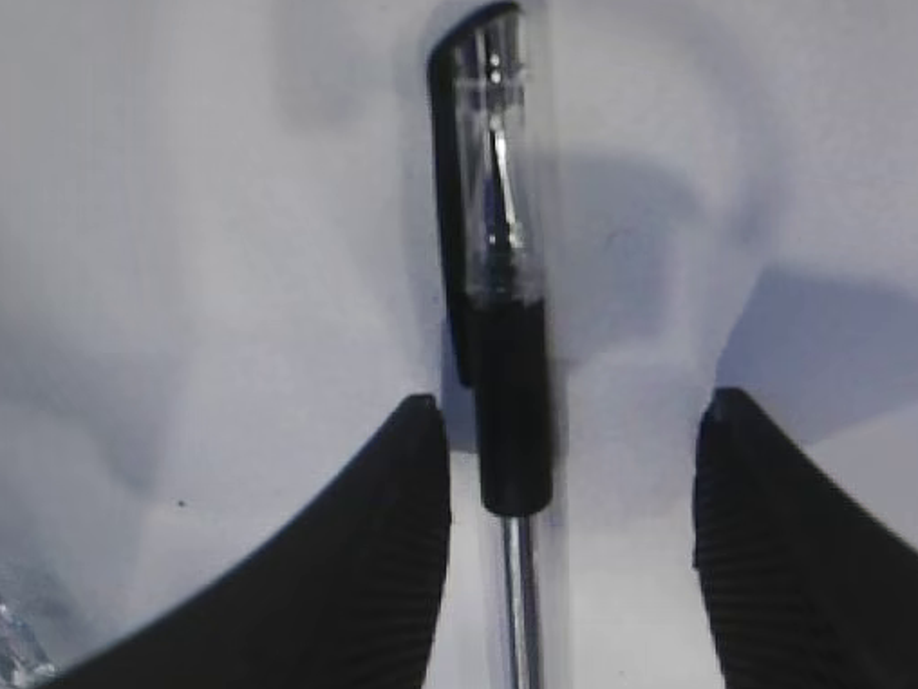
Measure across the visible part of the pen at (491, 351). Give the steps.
True size ≈ 1.2 cm
Edge pixels: (455, 354), (547, 348)
Apparent size = √((547 − 455)² + (354 − 348)²) = 92 px
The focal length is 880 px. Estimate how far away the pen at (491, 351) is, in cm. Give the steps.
Depth = focal length × true size / apparent size = 880 × 1.2 / 92 = 11.5 cm
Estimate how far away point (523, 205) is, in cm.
11.6
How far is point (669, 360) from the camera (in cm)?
12.2
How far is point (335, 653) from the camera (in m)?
0.068
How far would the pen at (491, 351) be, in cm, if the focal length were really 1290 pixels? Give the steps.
Depth = focal length × true size / apparent size = 1290 × 1.2 / 92 = 16.8 cm
